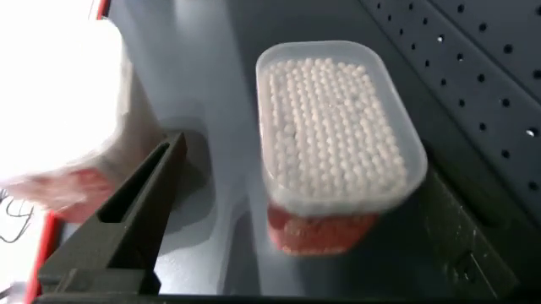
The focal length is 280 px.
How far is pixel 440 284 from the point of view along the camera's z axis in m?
0.15

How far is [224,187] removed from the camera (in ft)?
0.63

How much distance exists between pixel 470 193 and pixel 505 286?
0.093 ft

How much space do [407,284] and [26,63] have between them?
8.97 inches

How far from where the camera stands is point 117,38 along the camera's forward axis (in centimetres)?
14.7

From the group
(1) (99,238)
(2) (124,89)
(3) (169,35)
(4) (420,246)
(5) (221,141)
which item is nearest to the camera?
(1) (99,238)

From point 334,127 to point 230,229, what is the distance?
9.5cm

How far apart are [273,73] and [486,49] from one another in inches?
6.43

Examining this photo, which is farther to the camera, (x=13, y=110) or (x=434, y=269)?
(x=434, y=269)

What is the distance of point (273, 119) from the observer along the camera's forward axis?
0.12m

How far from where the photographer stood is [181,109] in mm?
235

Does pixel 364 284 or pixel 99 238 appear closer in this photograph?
pixel 99 238

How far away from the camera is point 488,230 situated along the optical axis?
73 mm

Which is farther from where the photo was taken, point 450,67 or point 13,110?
point 450,67

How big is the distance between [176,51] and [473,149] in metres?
0.28

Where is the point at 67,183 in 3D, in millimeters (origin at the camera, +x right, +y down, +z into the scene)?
(-85, 13, 117)

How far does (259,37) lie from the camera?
0.29 meters

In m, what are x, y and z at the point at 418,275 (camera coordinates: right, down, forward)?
(0.084, 0.069, 0.154)

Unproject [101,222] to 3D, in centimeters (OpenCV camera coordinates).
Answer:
(-4.6, 1.9, 7.7)

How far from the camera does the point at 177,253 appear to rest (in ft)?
0.54

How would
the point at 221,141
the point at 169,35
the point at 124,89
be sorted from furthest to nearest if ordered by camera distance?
1. the point at 169,35
2. the point at 221,141
3. the point at 124,89

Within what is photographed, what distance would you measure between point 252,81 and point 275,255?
0.517 ft

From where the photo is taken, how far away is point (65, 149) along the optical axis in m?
0.11
